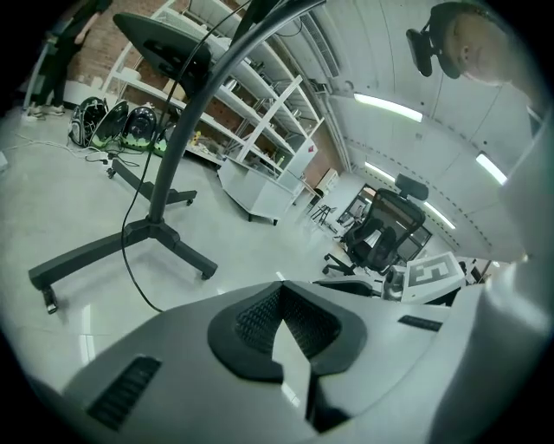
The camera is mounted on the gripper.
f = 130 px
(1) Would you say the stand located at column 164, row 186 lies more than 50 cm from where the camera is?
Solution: Nope
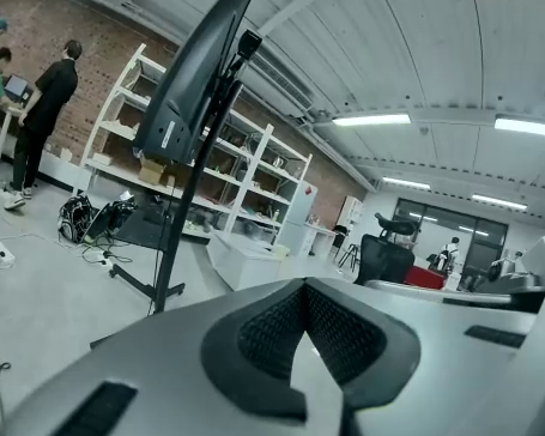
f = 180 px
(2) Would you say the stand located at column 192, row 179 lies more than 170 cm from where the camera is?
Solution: Nope
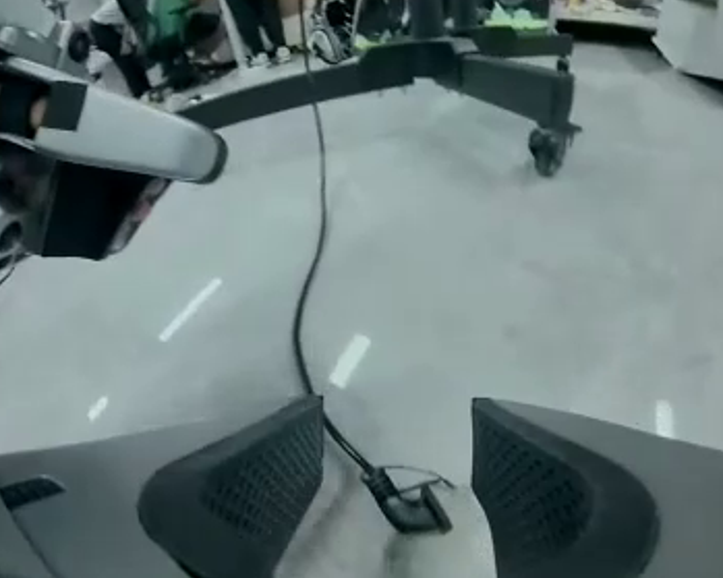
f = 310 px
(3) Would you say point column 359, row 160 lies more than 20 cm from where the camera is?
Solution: Yep
